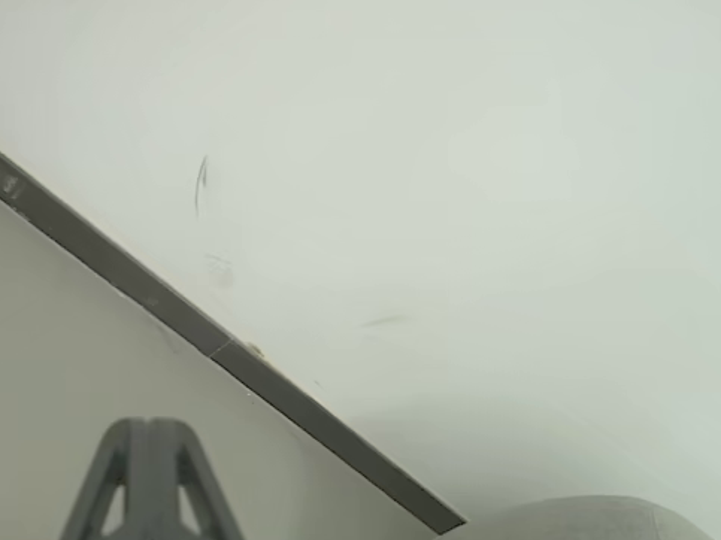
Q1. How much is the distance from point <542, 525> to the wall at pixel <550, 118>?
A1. 0.383 metres.

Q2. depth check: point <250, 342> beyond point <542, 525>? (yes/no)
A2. Yes.

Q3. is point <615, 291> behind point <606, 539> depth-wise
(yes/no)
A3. Yes.

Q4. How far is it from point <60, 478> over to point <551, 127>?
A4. 0.562 metres.

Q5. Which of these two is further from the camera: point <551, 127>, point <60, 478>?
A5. Point <551, 127>.

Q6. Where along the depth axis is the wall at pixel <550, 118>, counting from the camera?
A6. 0.749 metres.

